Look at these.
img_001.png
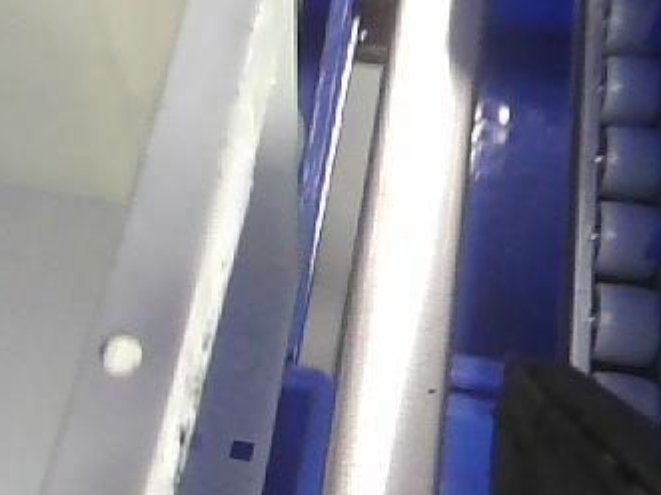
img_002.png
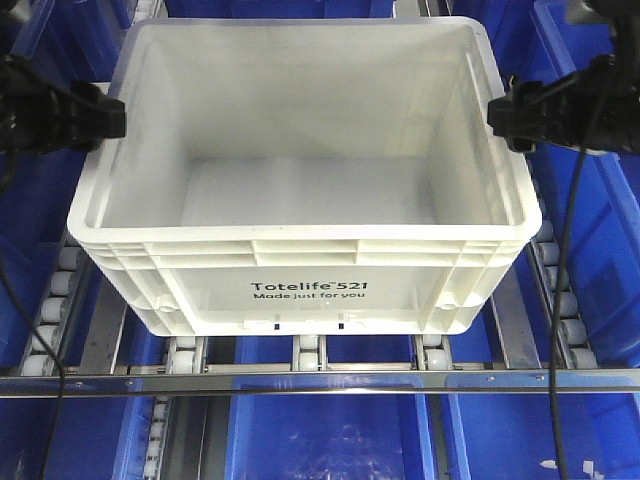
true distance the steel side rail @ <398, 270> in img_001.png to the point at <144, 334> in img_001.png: 22.7 cm
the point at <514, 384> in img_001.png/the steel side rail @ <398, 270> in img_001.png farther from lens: the steel side rail @ <398, 270> in img_001.png
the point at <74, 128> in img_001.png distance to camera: 35.9 cm
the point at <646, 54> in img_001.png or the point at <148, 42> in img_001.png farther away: the point at <646, 54> in img_001.png
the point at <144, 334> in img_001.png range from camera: 15.3 cm
